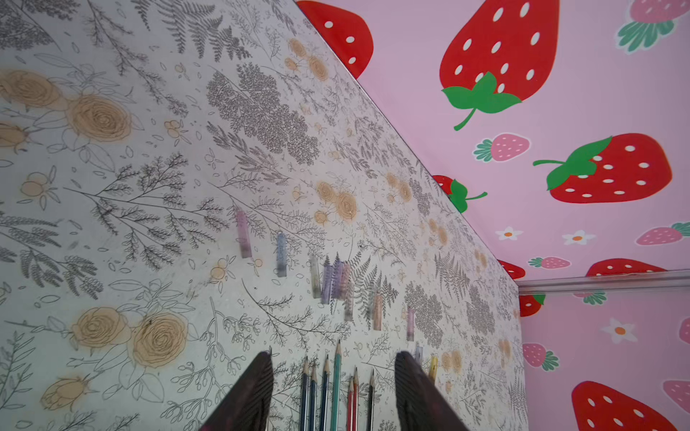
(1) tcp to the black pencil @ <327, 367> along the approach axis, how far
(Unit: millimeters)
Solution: 118 mm.
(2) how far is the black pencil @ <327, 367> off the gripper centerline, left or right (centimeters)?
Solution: Left by 1.1 cm.
